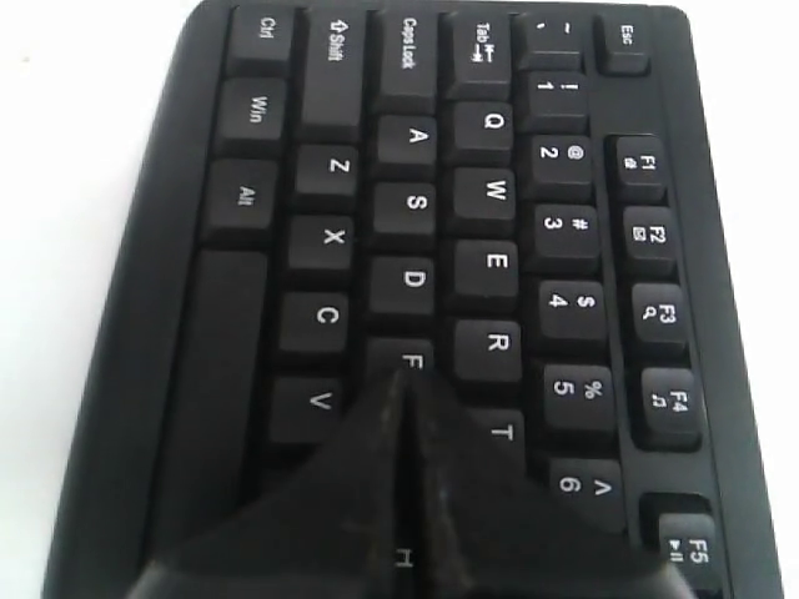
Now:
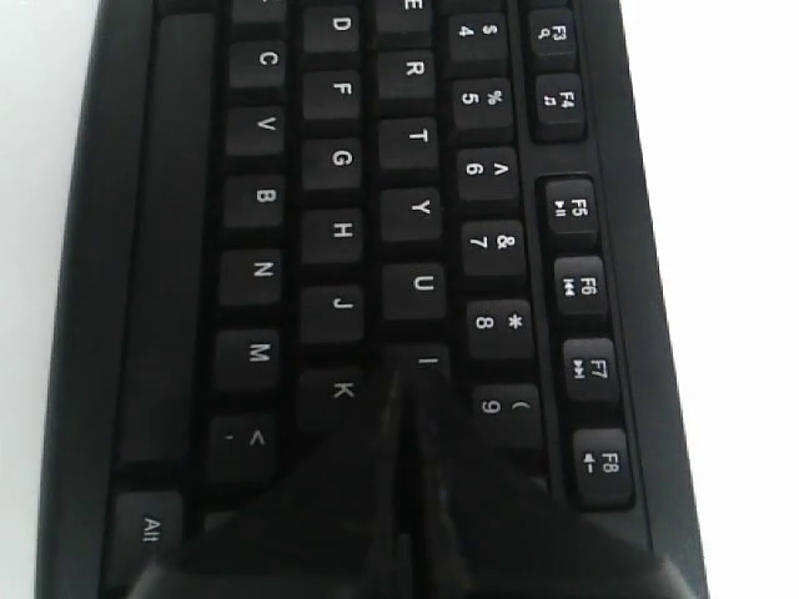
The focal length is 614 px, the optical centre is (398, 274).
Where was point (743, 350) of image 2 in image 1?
out of view
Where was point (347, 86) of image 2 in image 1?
[417, 359]
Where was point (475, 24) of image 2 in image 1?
[568, 292]
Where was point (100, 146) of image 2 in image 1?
[114, 406]
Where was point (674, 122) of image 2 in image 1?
[785, 411]
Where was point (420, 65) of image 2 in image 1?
[503, 338]
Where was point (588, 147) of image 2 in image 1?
[701, 461]
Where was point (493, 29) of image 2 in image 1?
[589, 300]
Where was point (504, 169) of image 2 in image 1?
[605, 487]
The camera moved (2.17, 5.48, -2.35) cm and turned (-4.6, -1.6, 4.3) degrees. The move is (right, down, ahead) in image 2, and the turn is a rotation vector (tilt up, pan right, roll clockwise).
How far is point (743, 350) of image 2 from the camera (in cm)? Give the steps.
Match in image 1: out of view, so can't triangulate
Depth: about 15.2 cm
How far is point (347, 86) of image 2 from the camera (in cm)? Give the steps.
Match in image 1: (417, 359)
Lens distortion: small
With the camera's turn undone = (417, 359) rotated by (4.6, 1.6, -4.3) degrees = (438, 307)
Parallax in y = 307 - 86 = 221 px
Pixels from centre = 307 - 274 = 33 px
Depth = (focal length * move down - pixels from centre * move ahead) / parallax = (614 * 5.48 - 33 * (-2.35)) / 221 = (3364.72 - (-77.55)) / 221 = 3442.27 / 221 = 15.6 cm
